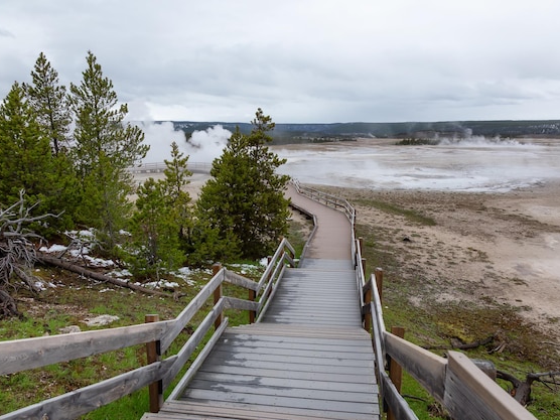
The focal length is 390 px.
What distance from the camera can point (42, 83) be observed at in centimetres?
2021

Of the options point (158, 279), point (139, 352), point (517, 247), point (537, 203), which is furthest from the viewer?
point (537, 203)

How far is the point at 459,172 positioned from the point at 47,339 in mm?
56945

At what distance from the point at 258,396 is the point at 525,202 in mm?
34600

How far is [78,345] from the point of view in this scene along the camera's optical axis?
2488 mm

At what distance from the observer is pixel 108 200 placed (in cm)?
1129

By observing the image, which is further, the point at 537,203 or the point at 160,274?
the point at 537,203

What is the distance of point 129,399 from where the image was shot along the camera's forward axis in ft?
15.0

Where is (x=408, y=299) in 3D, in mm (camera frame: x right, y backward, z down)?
(4299, -13166, 3001)

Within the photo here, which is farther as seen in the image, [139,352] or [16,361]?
[139,352]

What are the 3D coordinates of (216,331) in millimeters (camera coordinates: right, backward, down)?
(-841, -5208, 1606)

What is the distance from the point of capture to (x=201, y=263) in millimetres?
13387

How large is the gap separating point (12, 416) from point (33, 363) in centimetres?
27

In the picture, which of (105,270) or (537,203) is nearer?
(105,270)

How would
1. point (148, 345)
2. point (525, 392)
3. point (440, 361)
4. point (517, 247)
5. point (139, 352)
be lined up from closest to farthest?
point (440, 361) < point (148, 345) < point (139, 352) < point (525, 392) < point (517, 247)

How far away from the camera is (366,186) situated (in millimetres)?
41034

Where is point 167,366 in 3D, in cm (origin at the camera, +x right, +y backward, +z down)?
(-103, -362, 143)

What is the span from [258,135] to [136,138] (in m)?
9.40

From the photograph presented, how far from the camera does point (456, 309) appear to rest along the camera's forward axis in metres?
12.6

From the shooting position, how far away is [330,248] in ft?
51.9

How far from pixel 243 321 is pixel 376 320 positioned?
494cm

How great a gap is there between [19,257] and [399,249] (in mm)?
15842

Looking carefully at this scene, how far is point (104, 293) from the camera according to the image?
8.74 metres
